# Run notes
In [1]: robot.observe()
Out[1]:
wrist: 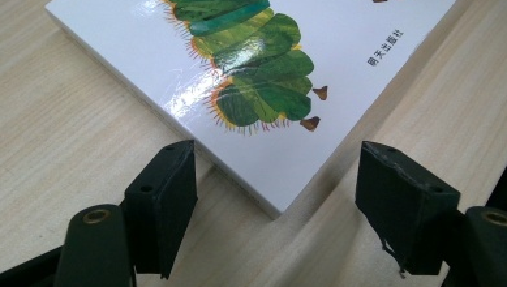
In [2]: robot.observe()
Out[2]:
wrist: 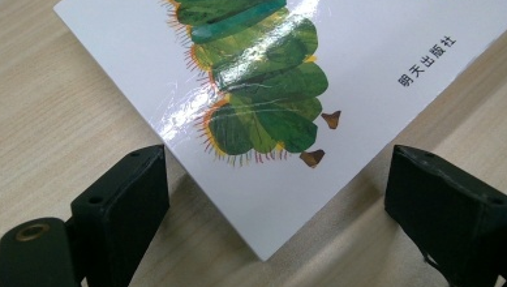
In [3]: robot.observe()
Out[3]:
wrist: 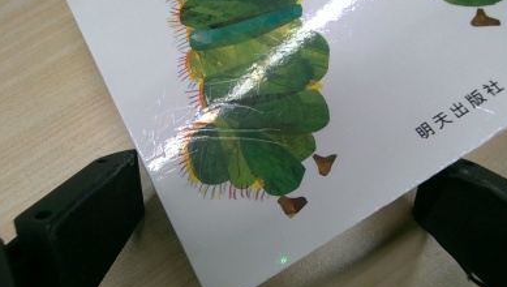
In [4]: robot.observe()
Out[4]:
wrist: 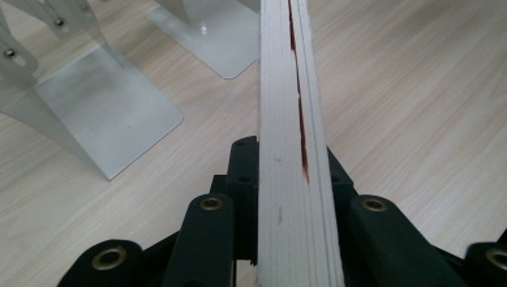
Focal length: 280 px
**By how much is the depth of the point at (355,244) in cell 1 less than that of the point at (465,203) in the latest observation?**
4.4 inches

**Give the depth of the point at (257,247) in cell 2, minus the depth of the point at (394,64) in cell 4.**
-7.5 inches

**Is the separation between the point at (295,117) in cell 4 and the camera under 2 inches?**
No

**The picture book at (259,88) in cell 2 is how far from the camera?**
3.9 inches

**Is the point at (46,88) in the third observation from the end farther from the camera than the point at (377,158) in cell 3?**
Yes

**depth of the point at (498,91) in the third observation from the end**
4.6 inches

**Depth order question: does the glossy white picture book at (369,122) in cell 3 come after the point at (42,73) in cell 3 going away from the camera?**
No

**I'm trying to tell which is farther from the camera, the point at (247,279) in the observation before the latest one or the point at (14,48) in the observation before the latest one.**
The point at (14,48) in the observation before the latest one

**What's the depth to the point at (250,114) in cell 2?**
3.8 inches

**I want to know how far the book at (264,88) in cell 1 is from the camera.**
4.3 inches

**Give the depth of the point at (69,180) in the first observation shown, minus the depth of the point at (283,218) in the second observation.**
1.1 inches

